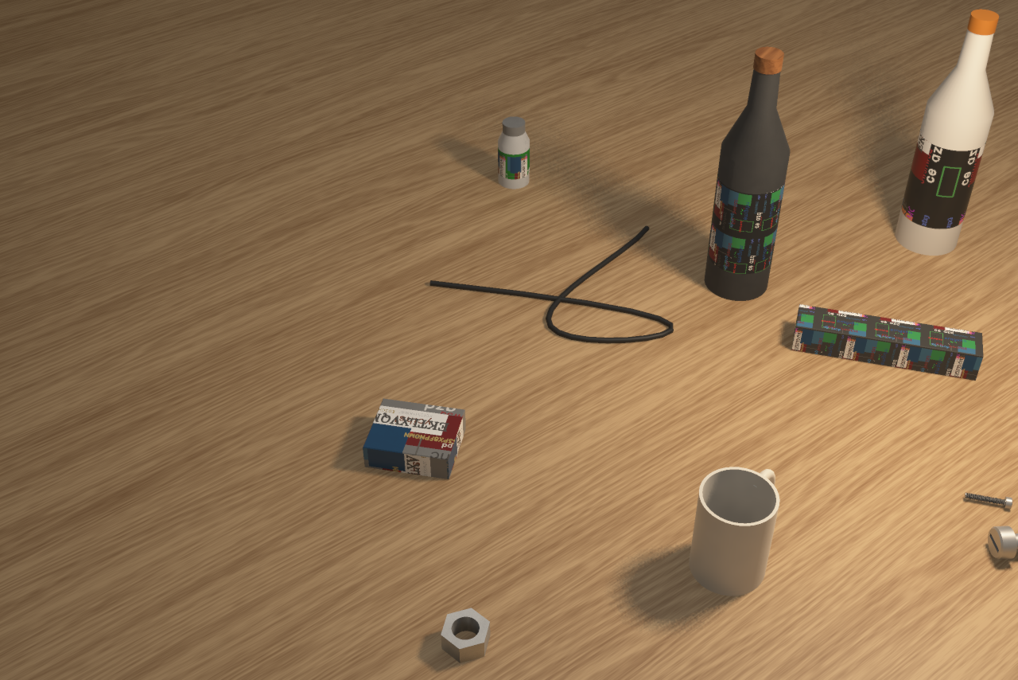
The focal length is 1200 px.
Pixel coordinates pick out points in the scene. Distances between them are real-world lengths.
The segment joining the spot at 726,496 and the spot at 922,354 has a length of 13.8 inches.
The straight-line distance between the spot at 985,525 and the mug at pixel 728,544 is 11.3 inches.
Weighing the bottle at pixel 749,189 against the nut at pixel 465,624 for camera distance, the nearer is the nut.
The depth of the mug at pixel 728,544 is 41.5 inches.
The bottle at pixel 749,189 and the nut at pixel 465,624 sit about 23.0 inches from each other.
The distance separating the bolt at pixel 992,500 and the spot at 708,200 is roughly 22.9 inches.
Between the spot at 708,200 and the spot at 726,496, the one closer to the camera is the spot at 726,496.
